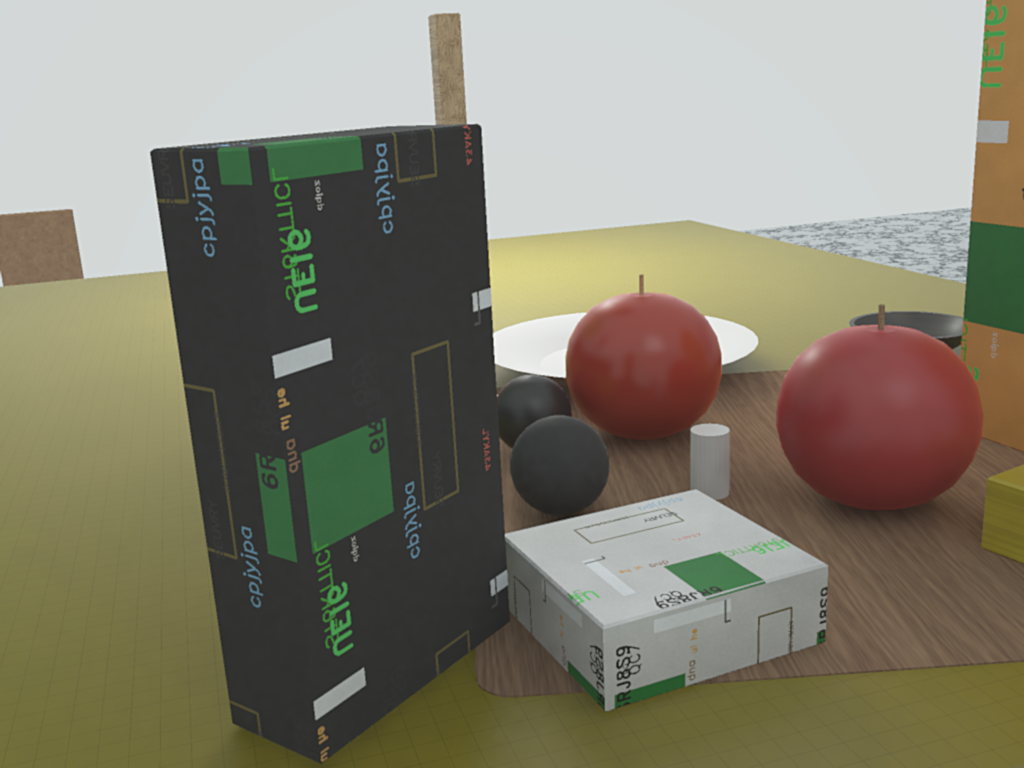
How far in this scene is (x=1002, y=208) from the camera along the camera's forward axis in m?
0.481

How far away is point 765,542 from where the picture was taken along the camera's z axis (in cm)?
34.8

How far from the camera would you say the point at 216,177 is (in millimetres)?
252

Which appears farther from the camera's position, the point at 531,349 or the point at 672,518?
the point at 531,349

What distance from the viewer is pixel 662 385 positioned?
0.498 meters

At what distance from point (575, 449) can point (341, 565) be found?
0.160 meters

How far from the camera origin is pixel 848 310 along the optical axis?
797mm

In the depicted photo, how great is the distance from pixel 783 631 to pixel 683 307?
0.721 ft

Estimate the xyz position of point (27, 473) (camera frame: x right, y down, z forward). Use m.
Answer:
(-0.250, 0.046, 0.537)

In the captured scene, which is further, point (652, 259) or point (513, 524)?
point (652, 259)

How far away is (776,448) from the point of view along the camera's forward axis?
20.26 inches

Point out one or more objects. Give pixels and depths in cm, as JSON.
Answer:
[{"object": "box", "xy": [339, 414], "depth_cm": 27.9}, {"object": "ball", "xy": [559, 465], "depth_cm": 42.5}]

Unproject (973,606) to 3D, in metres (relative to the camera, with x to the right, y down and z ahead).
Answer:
(0.158, 0.076, 0.357)

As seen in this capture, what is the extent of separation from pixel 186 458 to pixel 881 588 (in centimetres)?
35.1

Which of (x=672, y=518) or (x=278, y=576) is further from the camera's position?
(x=672, y=518)

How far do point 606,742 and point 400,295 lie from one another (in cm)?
13.9

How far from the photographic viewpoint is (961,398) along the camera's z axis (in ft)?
1.324

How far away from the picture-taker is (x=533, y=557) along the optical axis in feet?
1.134
